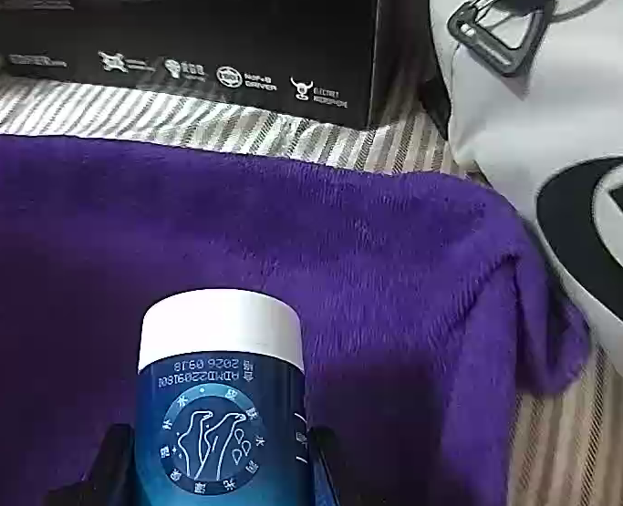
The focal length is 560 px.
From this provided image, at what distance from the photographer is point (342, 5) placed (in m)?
0.206

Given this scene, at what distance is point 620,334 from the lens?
0.513ft

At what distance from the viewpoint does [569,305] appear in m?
0.182

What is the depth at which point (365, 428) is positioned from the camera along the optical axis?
165 mm

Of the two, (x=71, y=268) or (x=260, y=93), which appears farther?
(x=260, y=93)

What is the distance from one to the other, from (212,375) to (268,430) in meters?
0.014

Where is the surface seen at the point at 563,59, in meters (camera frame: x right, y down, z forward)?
(0.081, -0.061, 0.157)

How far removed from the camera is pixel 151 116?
10.28 inches

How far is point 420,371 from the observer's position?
173 millimetres

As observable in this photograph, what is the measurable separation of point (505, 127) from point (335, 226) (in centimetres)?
7.1

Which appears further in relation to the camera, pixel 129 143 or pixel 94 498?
pixel 129 143

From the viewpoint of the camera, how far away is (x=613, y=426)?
17.1 cm

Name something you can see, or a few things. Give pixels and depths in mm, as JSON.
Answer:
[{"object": "blue-and-white tube", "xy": [222, 482], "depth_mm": 84}]

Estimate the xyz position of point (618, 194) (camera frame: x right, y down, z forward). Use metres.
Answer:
(0.090, -0.018, 0.145)

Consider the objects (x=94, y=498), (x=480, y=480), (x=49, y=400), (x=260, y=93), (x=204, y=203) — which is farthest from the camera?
(x=260, y=93)

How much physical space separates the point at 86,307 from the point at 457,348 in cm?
12.8

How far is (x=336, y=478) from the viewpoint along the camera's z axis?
91mm

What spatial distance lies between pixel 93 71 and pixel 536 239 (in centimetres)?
22.8
